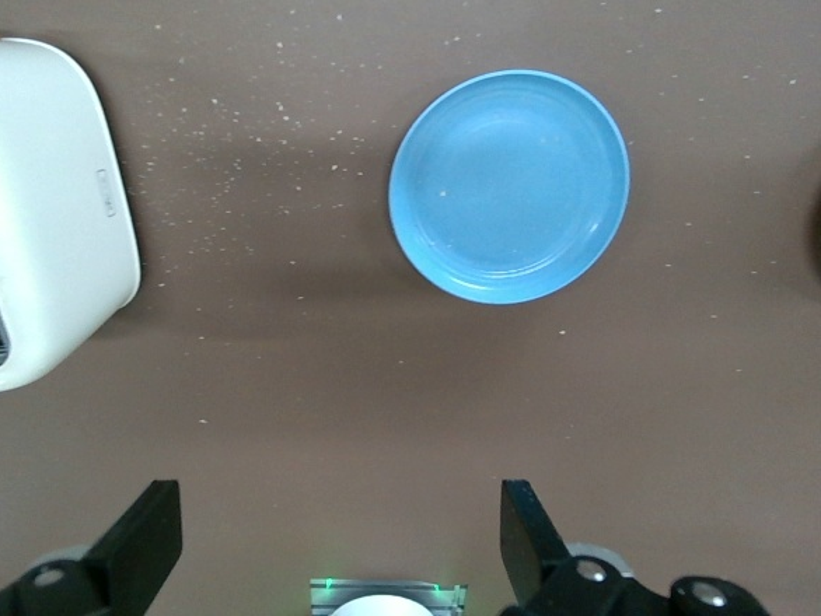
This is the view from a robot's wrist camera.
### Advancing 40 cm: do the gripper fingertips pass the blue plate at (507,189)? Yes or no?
yes

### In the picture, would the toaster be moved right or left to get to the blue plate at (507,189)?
right

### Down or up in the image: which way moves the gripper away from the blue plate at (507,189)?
down

